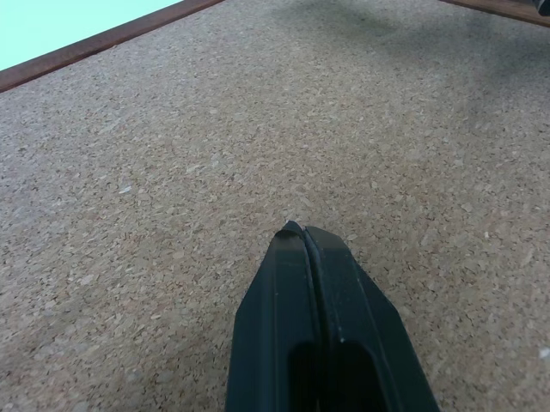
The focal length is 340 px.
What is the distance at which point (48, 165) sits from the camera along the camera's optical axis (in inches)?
5.23

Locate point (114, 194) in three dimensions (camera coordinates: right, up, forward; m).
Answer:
(-0.057, 0.006, 0.122)

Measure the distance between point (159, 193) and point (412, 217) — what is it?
87 millimetres

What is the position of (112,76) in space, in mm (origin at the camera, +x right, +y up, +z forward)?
(-84, 69, 174)

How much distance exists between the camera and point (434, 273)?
0.10 metres

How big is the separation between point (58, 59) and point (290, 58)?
12.7cm

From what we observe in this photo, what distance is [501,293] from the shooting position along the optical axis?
0.09m

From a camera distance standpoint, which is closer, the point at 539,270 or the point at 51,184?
the point at 539,270

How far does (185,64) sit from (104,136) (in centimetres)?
6.3

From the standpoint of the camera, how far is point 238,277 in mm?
99

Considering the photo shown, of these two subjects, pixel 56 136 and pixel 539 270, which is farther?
pixel 56 136

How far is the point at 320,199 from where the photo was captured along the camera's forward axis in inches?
4.57

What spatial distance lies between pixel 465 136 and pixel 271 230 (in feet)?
0.29

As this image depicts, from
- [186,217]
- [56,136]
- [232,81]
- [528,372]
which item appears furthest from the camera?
[232,81]

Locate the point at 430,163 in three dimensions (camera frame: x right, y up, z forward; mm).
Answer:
(59, 17, 125)

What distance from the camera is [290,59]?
17.6 centimetres

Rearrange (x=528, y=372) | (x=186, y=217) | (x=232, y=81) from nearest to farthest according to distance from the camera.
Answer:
1. (x=528, y=372)
2. (x=186, y=217)
3. (x=232, y=81)

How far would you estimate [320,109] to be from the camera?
148 mm

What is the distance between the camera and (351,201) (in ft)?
0.38

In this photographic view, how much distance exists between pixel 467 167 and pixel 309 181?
0.193 feet

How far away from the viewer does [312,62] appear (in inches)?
6.83

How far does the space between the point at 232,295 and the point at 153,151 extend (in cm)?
7.2

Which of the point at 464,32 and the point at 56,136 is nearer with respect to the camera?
the point at 56,136
